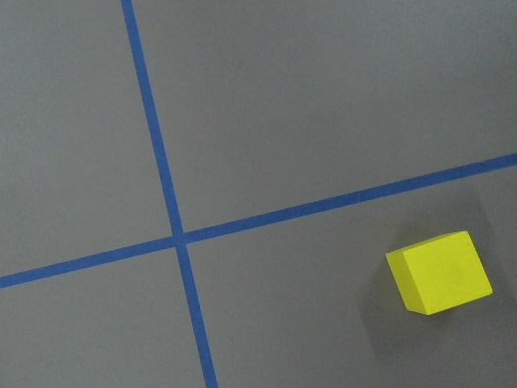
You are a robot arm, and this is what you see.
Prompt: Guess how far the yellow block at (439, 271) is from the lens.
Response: That's 34.3 cm.

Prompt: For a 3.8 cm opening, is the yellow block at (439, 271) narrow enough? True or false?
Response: false

